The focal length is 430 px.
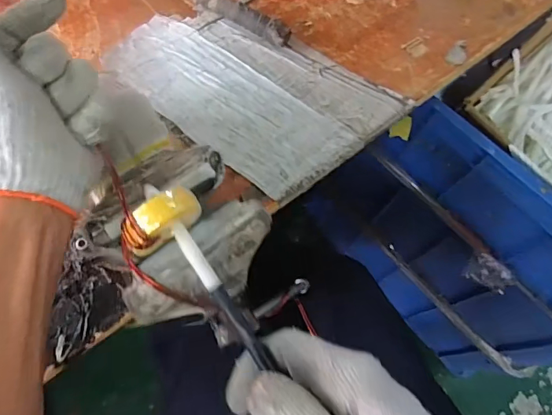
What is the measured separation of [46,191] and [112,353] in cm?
95.0

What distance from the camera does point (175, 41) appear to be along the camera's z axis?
0.499 m

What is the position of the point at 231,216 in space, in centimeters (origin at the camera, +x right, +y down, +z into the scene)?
(-3.1, 0.4, 29.0)

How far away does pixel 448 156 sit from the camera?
69.7 centimetres

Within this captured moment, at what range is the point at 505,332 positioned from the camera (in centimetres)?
88.5

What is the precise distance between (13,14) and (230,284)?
232 mm

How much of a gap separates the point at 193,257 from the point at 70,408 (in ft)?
3.168

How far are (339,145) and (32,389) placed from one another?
35.0cm

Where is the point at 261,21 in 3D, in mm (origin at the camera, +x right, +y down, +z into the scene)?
(-19, -230, 497)

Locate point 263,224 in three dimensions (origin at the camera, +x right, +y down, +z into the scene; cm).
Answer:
(-1.0, 0.9, 29.7)

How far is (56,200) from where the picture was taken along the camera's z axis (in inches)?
9.56

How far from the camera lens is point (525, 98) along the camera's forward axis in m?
0.710

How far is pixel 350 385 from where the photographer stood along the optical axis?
24.4 centimetres

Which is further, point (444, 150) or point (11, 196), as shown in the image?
point (444, 150)

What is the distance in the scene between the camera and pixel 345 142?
0.471 m

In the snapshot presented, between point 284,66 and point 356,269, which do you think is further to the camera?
point 356,269

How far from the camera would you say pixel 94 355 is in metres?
1.058

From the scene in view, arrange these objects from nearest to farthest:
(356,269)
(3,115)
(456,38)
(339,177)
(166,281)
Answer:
1. (3,115)
2. (166,281)
3. (456,38)
4. (339,177)
5. (356,269)

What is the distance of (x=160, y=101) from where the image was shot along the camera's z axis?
460 millimetres

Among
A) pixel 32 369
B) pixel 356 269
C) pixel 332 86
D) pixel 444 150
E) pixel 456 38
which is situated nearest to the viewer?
pixel 32 369

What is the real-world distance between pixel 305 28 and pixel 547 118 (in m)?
0.438

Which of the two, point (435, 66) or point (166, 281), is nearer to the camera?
point (166, 281)

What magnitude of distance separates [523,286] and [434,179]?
21.5cm
